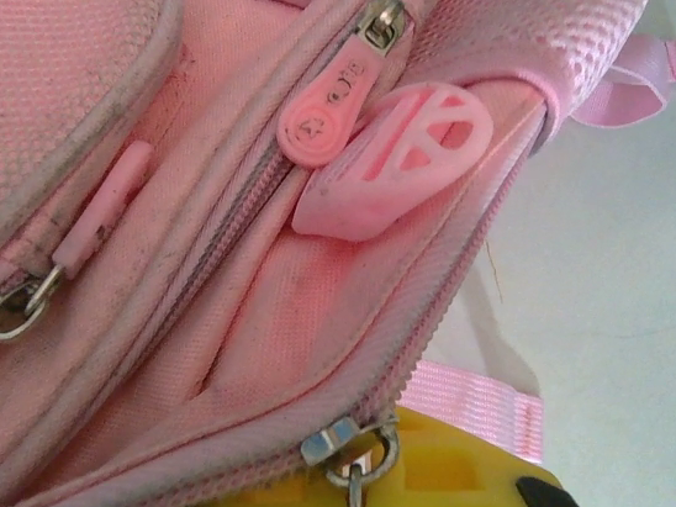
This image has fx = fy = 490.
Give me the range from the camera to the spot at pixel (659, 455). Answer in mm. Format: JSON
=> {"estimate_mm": 211}
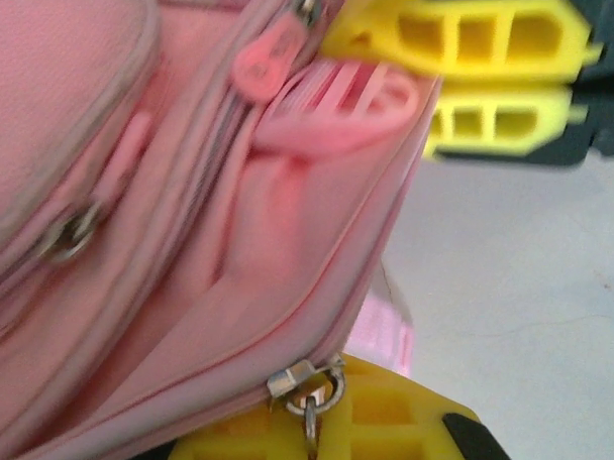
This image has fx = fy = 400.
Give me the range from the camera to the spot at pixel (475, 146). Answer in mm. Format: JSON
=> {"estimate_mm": 109}
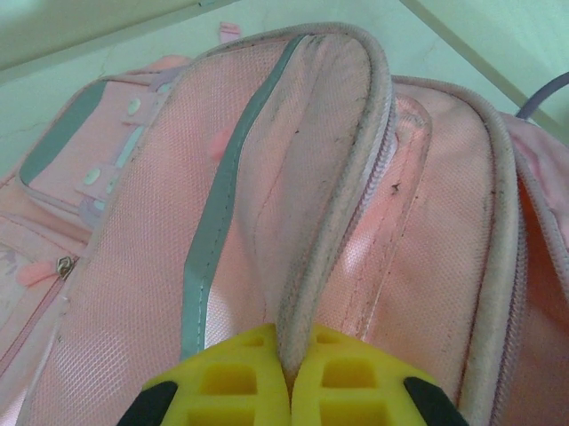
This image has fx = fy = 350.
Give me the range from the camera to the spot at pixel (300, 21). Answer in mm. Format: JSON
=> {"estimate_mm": 493}
